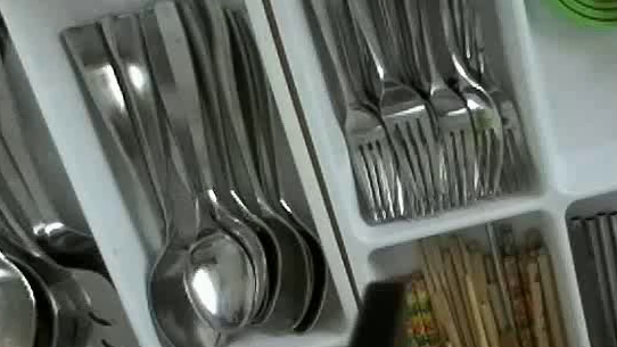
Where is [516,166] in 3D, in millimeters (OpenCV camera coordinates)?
(121, -5, 478)

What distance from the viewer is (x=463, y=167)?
1.570 feet

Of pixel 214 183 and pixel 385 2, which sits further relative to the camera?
pixel 214 183

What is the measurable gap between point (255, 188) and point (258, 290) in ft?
0.196

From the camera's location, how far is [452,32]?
462 millimetres

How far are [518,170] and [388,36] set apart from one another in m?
0.107

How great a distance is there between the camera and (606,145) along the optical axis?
48.9 centimetres

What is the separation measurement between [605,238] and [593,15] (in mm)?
137

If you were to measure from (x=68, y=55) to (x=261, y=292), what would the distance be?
0.166 meters

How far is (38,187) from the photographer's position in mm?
507

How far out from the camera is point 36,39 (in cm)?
47.3

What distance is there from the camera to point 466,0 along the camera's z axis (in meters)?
0.456

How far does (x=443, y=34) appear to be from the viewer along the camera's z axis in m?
0.462

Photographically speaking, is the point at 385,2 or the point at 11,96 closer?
the point at 385,2

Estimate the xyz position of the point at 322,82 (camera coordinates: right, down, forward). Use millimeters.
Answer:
(9, -49, 463)

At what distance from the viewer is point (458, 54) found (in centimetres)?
46.5

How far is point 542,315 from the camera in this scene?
1.651 feet

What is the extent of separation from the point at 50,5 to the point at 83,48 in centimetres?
2.6

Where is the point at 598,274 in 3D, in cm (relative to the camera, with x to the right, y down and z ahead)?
(18.2, 6.3, 50.2)

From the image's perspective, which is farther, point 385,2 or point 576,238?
point 576,238
